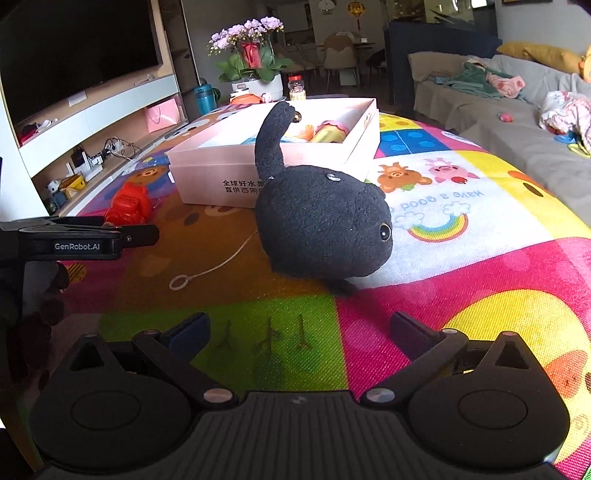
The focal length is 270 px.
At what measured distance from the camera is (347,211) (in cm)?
14.6

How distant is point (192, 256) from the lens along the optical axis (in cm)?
22.6

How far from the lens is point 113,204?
0.813 ft

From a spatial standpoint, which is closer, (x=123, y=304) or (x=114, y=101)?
(x=123, y=304)

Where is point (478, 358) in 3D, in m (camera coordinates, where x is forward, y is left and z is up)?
(0.072, -0.059, -0.036)

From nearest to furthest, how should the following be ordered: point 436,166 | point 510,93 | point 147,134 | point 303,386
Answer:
point 303,386 < point 436,166 < point 510,93 < point 147,134

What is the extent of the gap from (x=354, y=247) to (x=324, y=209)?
0.086ft

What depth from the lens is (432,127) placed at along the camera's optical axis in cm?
39.2

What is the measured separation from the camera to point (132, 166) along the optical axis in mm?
463

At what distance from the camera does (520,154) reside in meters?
0.52

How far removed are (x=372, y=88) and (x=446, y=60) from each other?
199.7 centimetres

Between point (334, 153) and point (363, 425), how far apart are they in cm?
19.3

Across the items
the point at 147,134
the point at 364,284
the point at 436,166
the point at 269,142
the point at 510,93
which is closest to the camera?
the point at 269,142

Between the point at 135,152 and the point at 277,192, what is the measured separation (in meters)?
2.15

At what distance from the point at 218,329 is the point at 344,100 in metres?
0.33

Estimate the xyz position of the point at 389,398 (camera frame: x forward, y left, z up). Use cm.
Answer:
(5.5, -2.1, -3.5)

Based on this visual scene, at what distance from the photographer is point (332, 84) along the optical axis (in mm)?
3691

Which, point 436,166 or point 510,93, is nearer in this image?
point 436,166

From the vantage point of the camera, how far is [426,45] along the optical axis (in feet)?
4.82

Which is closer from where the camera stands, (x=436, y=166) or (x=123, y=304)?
(x=123, y=304)

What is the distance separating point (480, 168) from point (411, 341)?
26.7 cm

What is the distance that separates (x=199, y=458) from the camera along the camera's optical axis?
0.04m

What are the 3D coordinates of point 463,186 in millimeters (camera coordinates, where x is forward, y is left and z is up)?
(235, -164, 64)
